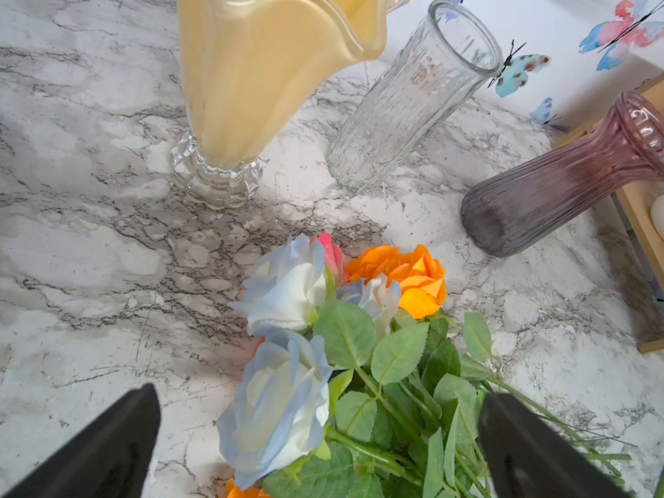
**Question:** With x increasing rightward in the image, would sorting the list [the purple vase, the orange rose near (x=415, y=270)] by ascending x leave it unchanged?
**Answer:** no

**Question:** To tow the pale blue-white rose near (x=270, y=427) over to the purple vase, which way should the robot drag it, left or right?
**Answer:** right

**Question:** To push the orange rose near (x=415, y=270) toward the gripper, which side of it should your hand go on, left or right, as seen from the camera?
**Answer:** right

